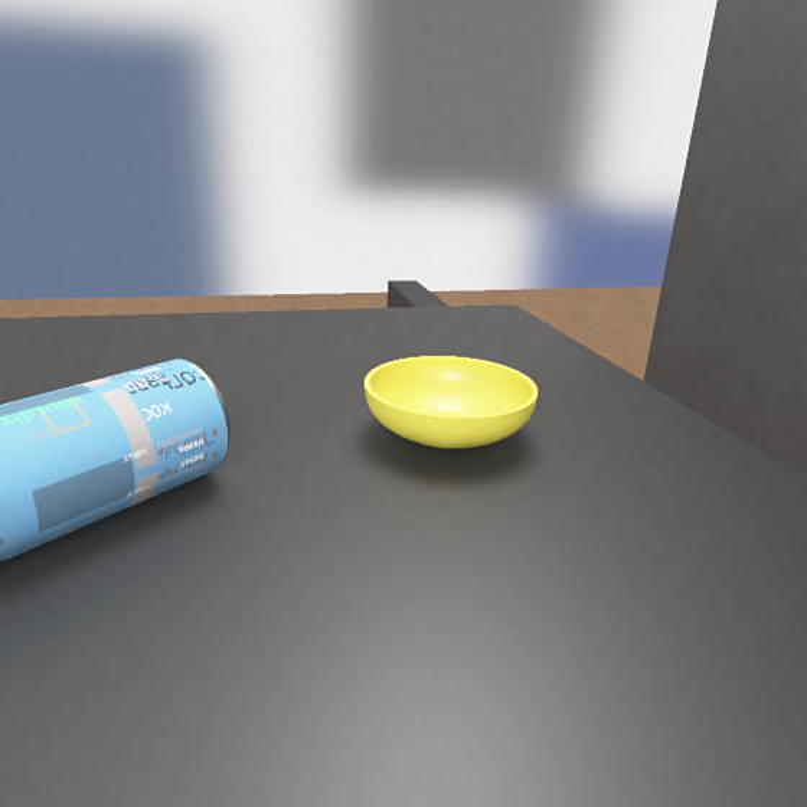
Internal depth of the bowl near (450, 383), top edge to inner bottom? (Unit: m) 0.026
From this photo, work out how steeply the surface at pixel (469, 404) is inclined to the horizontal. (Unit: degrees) 30
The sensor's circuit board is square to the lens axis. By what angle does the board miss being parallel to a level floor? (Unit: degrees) 67
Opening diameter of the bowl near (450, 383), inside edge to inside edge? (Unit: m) 0.086
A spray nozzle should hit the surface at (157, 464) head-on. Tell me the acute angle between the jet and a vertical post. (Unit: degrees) 85
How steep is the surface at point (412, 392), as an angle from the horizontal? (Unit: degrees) 41
